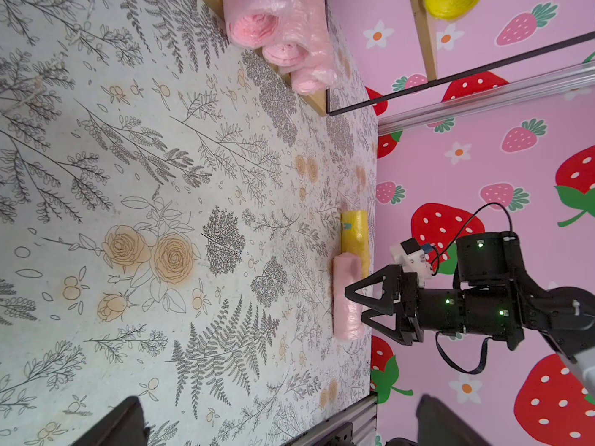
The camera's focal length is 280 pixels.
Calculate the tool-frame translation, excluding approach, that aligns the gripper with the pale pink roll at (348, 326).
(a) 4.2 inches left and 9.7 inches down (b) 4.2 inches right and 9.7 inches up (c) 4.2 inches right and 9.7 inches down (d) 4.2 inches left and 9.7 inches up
c
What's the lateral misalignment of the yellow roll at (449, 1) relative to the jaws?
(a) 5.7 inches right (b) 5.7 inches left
a
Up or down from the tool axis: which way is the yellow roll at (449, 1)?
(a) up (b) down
a
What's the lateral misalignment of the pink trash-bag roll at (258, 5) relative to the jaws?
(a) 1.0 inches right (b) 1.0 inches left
b
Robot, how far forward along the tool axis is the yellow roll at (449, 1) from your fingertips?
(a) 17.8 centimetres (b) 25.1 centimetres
b
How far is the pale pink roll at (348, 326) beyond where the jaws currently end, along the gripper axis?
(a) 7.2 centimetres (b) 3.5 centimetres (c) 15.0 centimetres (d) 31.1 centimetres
d
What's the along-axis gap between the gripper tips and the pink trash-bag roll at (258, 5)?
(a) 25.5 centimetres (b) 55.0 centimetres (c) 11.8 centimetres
a
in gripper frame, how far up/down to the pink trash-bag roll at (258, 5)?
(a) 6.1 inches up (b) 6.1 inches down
a
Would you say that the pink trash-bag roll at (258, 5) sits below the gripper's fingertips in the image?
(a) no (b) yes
a
